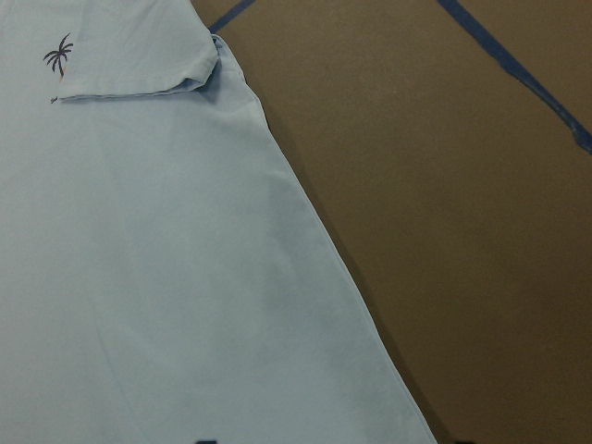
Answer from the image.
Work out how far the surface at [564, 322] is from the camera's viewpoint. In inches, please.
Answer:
9.3 in
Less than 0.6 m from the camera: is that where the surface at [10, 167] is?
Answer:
Yes
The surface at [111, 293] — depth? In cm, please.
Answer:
34.0 cm
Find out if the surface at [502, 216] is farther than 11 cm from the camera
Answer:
Yes
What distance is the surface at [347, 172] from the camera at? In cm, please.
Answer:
30.0 cm
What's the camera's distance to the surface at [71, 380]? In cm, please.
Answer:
33.3 cm
